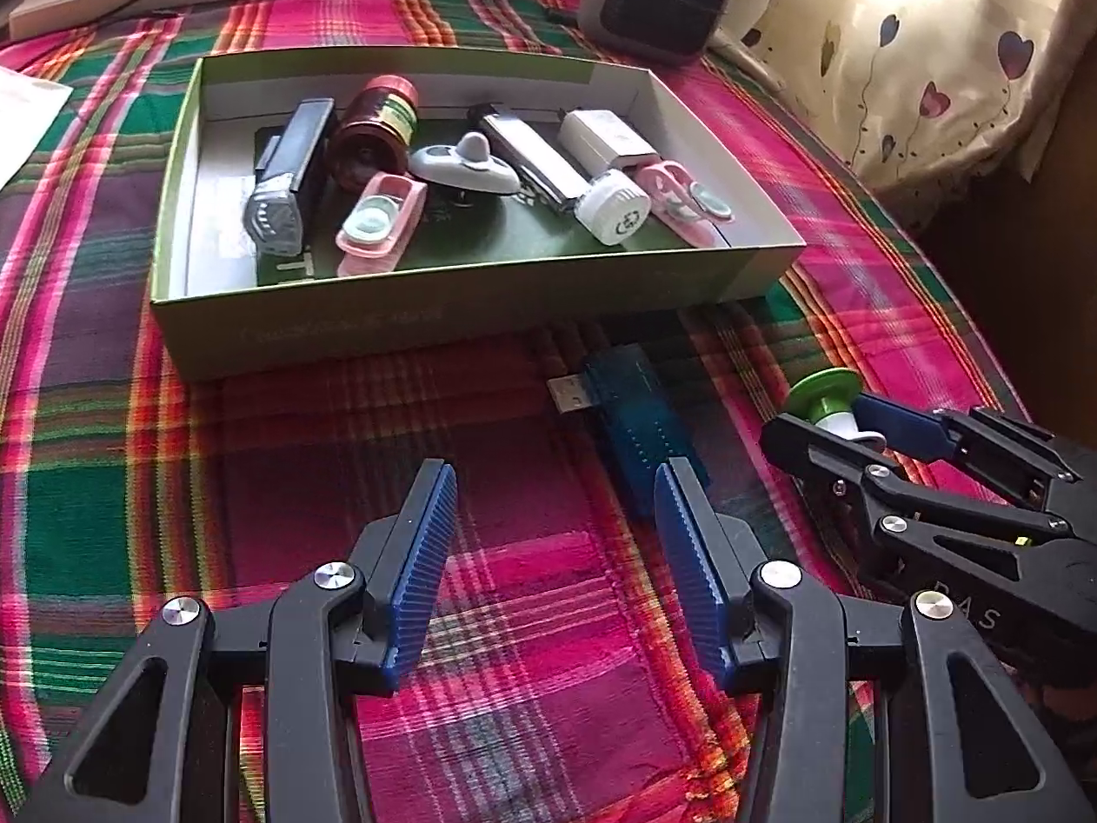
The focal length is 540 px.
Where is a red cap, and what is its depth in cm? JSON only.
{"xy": [395, 86], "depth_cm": 19.9}
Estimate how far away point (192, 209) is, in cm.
16.5
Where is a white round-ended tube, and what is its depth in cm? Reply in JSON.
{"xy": [610, 209], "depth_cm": 20.3}
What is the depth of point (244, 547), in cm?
11.0
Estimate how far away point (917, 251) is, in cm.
35.8
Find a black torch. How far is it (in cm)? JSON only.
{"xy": [289, 178], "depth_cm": 15.1}
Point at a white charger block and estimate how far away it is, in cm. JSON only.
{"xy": [606, 139], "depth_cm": 23.7}
